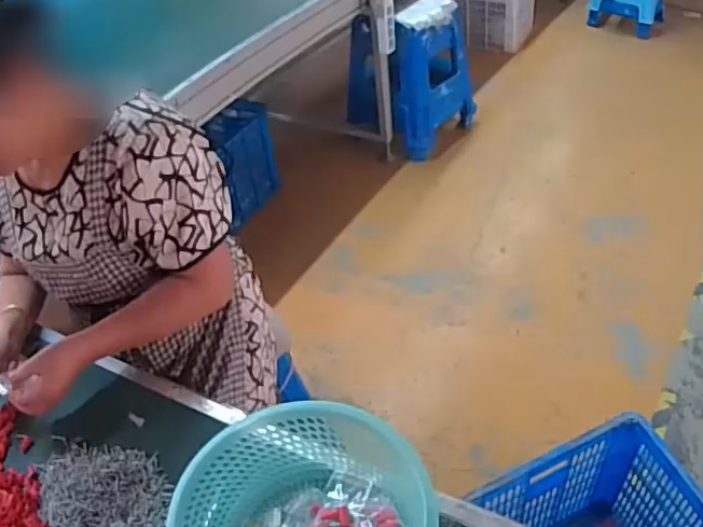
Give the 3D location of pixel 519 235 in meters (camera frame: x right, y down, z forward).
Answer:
(0.537, -0.097, 2.114)

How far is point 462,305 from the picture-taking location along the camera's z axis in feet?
6.38

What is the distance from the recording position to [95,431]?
0.85m

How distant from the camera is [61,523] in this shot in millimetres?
716

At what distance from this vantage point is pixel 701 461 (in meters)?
1.48

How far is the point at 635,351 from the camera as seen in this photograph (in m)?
1.75

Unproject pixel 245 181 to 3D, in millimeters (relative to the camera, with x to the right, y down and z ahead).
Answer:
(-361, -285, 2247)

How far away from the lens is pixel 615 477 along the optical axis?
131.7 centimetres

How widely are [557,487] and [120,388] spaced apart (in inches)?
36.48

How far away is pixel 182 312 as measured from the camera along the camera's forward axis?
0.91m

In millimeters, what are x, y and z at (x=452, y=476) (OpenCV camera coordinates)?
(249, 530, 1590)

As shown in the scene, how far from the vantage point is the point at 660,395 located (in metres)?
1.63

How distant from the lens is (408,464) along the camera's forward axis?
64.2 centimetres

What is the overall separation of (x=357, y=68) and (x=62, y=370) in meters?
1.79
